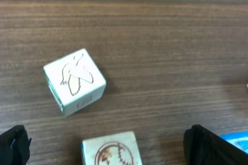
How far into the scene is the baseball drawing located at (111,156), counting from the camera (mm)? Leave out the unit.
Answer: 114
gap between jaw tips and the blue cube located at (246,143) (mm)? Leave out the unit.
Answer: 93
Compute the lateral displacement of the bird drawing located at (75,81) from the center of the fingertips. [mm]
Answer: left by 21
How far in the gripper's pointing direction does the bird drawing located at (75,81) lie beyond the fingertips (mm)? Leave out the unit.
Answer: 41
Shift the hand to face the baseball drawing located at (111,156): how much over and up or down (mm)?
Answer: right by 1 / down by 25
